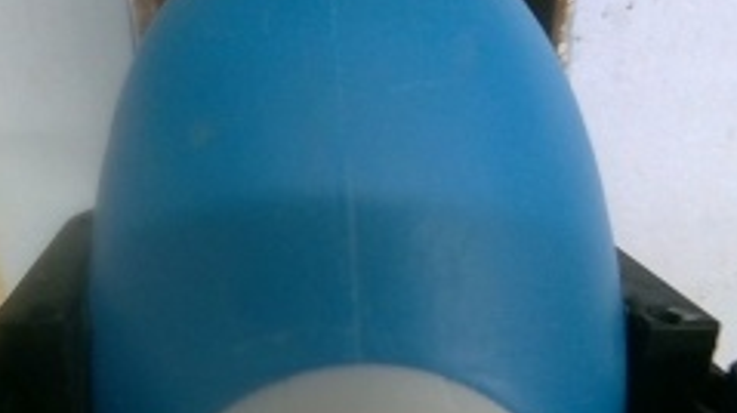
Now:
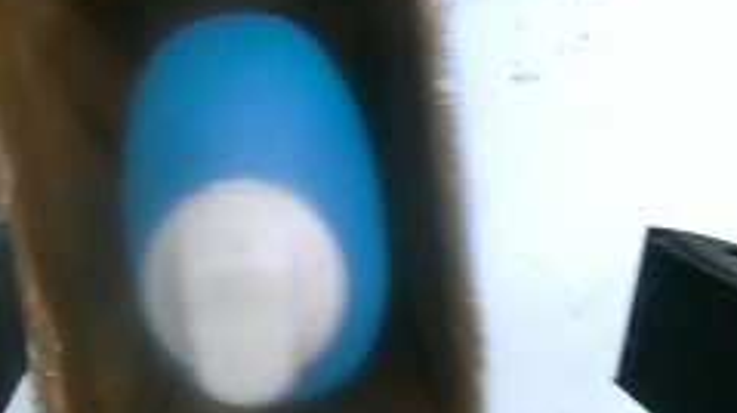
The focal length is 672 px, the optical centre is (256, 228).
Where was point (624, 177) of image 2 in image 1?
[637, 141]
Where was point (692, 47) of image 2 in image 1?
[721, 30]
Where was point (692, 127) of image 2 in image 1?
[705, 104]
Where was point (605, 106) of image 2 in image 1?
[634, 74]
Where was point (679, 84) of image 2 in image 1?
[703, 63]
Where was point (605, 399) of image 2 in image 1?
hidden
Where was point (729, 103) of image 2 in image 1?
out of view
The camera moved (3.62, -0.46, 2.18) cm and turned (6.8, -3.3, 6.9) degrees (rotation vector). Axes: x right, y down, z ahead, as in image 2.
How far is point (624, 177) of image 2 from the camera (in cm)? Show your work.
In image 1: (637, 141)
Lens distortion: small
Without the rotation = (637, 141) rotated by (-6.8, 3.3, -6.9) degrees = (676, 171)
Parallax in x = 676 − 624 = 52 px
Pixels from centre = 676 − 256 = 420 px
Depth = (focal length × move right − pixels from centre × move ahead) ÷ parallax = (672 × 3.62 − 420 × 2.18) ÷ 52 = (2432.64 − 915.6) ÷ 52 = 1517.04 ÷ 52 = 29.2 cm
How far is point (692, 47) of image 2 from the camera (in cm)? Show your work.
In image 1: (721, 30)
Lens distortion: small
Without the rotation = (721, 30) rotated by (-6.8, 3.3, -6.9) degrees = (741, 51)
Parallax in x = 741 − 692 = 49 px
Pixels from centre = 741 − 256 = 485 px
Depth = (focal length × move right − pixels from centre × move ahead) ÷ parallax = (672 × 3.62 − 485 × 2.18) ÷ 49 = (2432.64 − 1057.3) ÷ 49 = 1375.34 ÷ 49 = 28.1 cm
